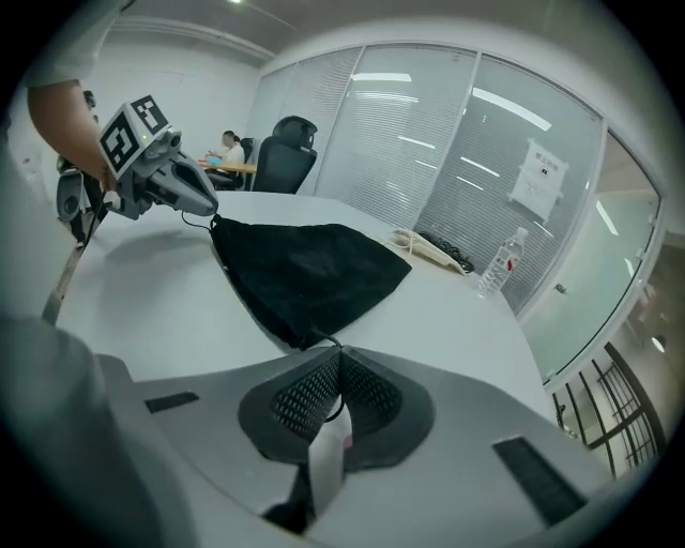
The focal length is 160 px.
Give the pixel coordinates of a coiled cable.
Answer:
(452, 252)

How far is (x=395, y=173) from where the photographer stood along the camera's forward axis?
1.131 metres

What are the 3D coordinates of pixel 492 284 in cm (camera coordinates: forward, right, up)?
(36.5, 42.6, -4.1)

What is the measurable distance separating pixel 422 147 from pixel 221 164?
178.0 cm

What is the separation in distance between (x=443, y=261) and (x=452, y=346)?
13.82 inches

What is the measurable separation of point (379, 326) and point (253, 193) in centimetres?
61.8

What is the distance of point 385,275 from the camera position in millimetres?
295

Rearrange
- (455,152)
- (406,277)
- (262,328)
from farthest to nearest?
(455,152), (406,277), (262,328)

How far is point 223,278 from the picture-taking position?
0.545ft

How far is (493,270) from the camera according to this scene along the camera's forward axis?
0.358 m

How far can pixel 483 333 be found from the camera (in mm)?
243

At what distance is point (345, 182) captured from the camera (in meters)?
1.395

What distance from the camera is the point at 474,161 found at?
79.2cm

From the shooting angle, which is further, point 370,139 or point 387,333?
point 370,139

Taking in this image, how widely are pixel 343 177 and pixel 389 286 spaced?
1434 millimetres

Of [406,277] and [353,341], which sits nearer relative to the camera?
[353,341]

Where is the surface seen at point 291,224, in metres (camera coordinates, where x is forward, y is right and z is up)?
(0.378, -0.127, 0.111)

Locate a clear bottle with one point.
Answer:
(501,265)

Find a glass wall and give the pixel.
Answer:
[428, 140]

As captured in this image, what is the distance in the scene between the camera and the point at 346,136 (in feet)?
4.088
